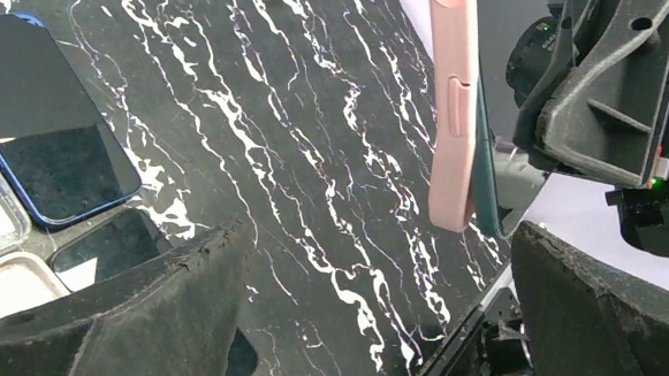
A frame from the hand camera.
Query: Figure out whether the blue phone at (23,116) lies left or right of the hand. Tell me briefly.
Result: Left.
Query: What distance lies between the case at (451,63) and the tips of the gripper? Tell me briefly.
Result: About 5.4 centimeters.
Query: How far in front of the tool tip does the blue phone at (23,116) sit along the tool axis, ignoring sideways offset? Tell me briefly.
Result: Around 14.4 centimeters to go.
